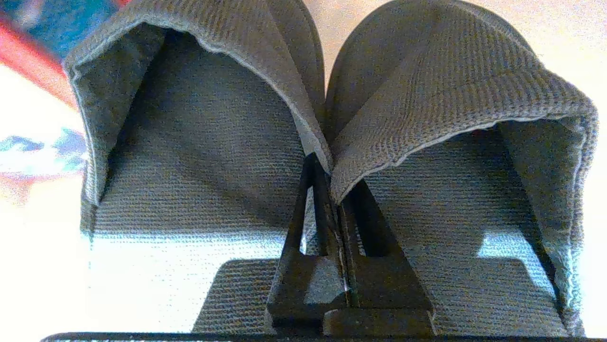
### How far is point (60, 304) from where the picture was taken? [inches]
Depth: 12.3 in.

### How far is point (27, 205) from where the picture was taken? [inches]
Depth: 10.3 in.

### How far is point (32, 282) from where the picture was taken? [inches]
Depth: 12.7 in.

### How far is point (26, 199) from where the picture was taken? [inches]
Depth: 10.3 in.

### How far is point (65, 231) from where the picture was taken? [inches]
Depth: 9.8 in.

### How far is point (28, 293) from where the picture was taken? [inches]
Depth: 12.6 in.

